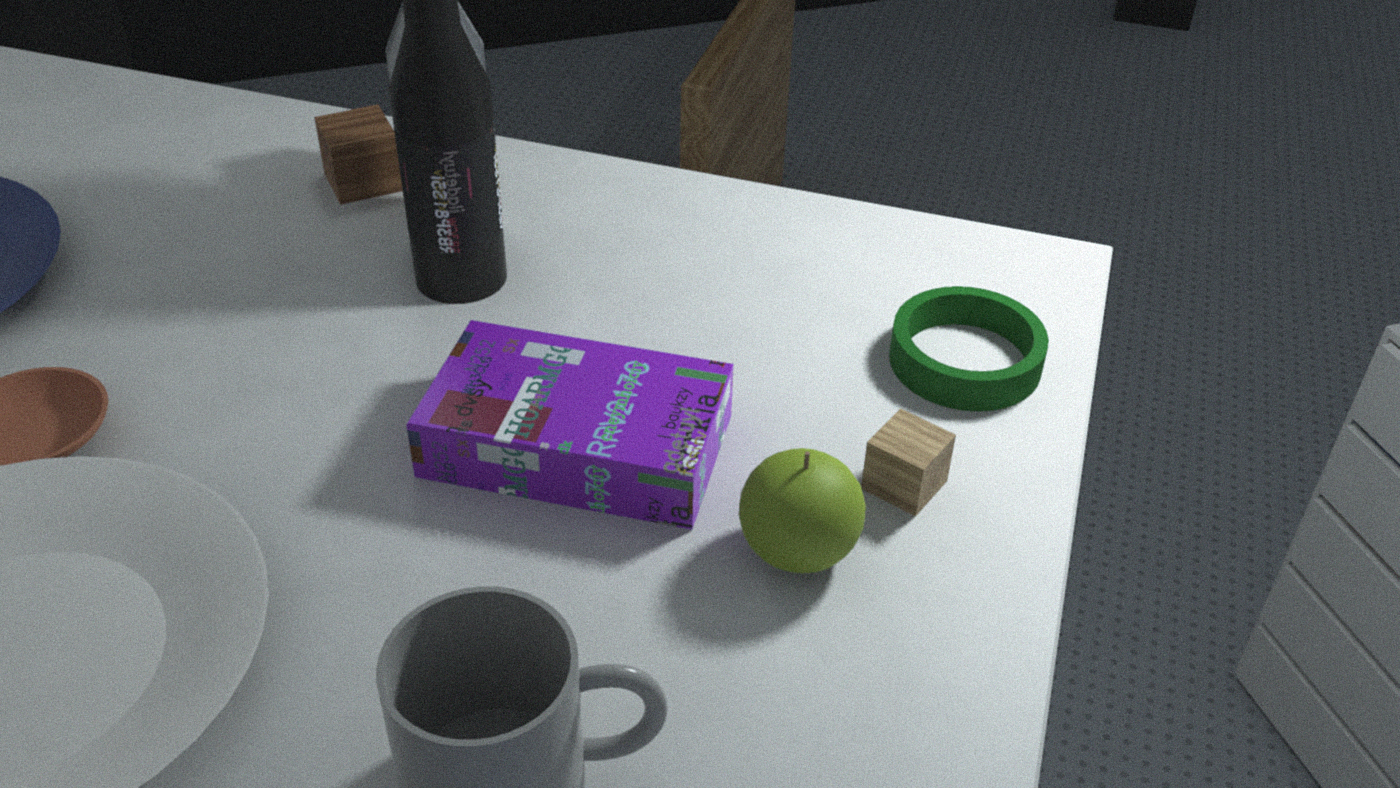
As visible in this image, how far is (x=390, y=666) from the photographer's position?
0.56m

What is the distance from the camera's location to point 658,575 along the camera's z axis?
2.298ft

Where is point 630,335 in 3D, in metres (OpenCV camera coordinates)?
(-0.044, -0.037, 0.853)

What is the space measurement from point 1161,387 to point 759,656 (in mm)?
1771

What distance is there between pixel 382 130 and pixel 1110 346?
1682mm

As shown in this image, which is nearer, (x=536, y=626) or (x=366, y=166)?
(x=536, y=626)

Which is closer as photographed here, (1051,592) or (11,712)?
(11,712)

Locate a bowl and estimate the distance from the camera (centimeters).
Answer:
[48, 413], 78.0 centimeters

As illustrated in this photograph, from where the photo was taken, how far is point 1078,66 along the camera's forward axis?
3149mm

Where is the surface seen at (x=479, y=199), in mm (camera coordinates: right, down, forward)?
(-135, -119, 833)

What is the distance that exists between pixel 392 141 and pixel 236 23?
2221 mm

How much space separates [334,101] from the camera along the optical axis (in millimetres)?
2950

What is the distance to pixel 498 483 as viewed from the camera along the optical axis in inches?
29.04

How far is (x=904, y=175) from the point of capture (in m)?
2.76

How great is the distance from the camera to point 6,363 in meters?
0.82

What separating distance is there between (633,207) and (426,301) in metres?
0.17

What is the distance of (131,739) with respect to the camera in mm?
606

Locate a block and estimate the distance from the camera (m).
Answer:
(907, 461), 0.718 m
